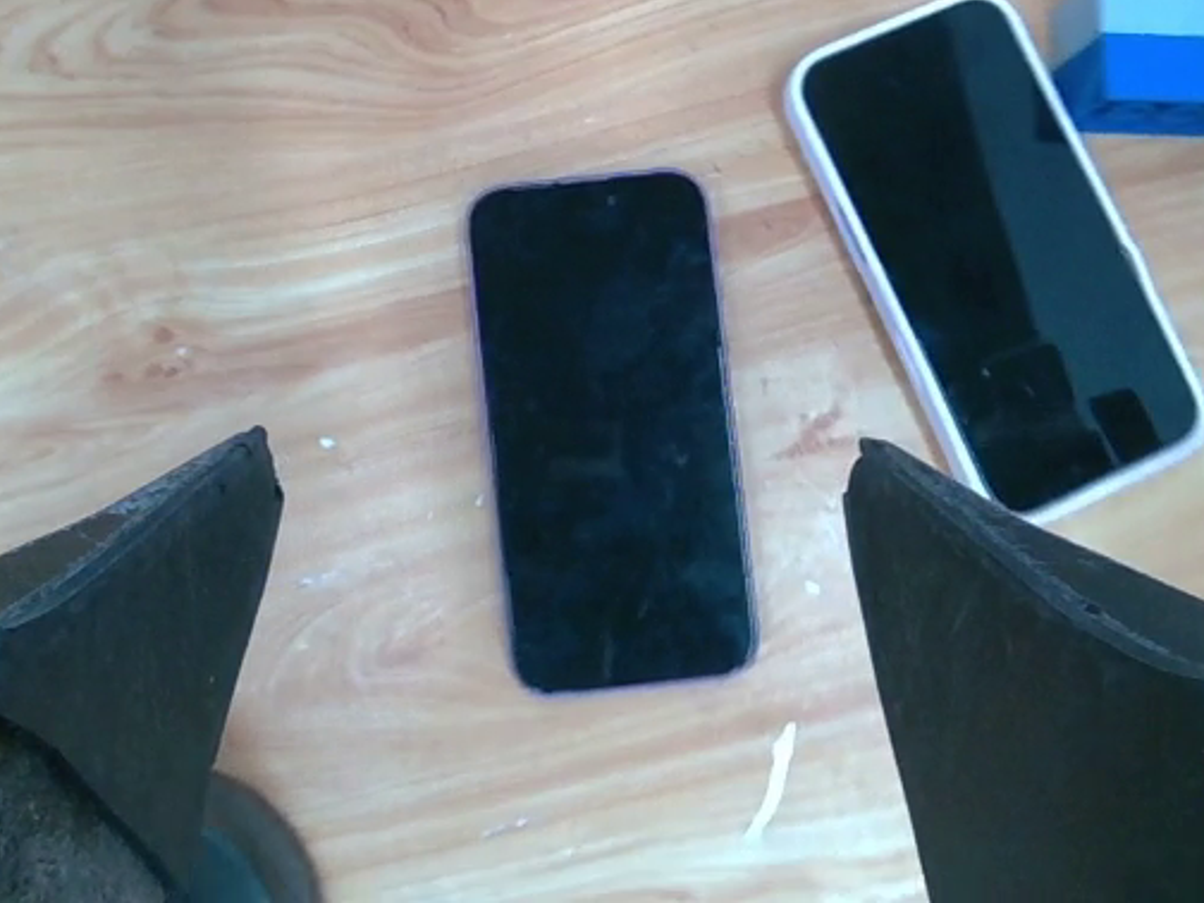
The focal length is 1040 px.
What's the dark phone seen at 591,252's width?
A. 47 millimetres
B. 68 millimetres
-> B
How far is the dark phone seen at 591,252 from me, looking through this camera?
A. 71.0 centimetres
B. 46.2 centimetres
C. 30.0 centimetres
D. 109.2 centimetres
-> C
